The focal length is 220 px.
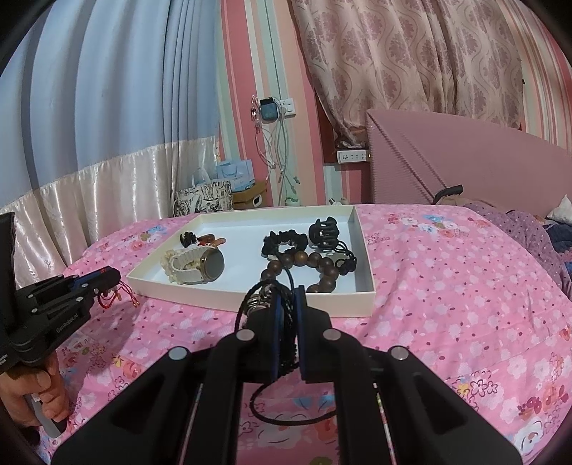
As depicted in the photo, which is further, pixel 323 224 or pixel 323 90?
pixel 323 90

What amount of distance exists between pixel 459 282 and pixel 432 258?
5.8 cm

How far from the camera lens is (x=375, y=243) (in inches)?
12.24

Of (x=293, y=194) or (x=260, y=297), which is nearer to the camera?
(x=260, y=297)

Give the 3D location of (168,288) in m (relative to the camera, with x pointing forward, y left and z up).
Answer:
(0.239, 0.147, -0.067)

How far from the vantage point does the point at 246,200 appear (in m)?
0.950

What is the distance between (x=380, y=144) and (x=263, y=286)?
948 millimetres

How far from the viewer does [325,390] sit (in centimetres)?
13.3

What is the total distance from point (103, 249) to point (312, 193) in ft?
3.198

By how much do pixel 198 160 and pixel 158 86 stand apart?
1.762ft

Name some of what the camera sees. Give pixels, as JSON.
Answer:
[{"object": "black cord bracelet", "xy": [289, 316]}]

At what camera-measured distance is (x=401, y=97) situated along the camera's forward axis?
0.815 meters

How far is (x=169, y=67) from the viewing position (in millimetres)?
560

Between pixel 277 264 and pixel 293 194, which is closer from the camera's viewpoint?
pixel 277 264

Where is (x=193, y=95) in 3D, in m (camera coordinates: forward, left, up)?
(0.855, 0.456, 0.685)

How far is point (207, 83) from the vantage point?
3.013ft

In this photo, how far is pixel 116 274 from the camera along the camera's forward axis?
0.177m

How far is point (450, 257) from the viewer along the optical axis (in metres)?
0.242
